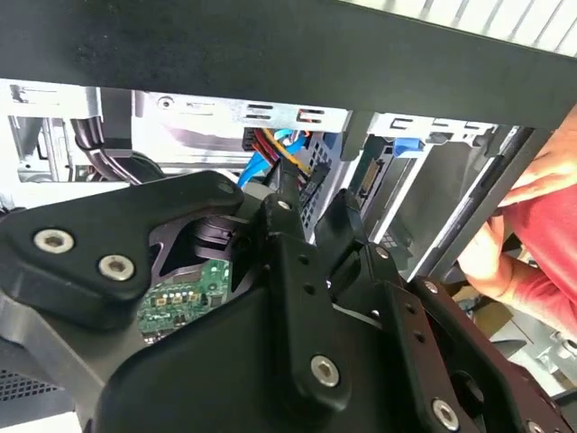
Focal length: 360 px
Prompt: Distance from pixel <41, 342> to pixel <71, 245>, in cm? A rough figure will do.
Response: About 2 centimeters

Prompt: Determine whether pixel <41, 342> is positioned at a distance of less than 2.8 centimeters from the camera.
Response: No

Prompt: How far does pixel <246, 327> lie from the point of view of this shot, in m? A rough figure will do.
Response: About 0.08 meters

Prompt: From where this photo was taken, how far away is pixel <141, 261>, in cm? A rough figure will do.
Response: About 7 centimeters

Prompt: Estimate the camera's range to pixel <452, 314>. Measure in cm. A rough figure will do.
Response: About 11 centimeters

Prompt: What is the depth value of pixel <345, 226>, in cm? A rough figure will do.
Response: About 14 centimeters

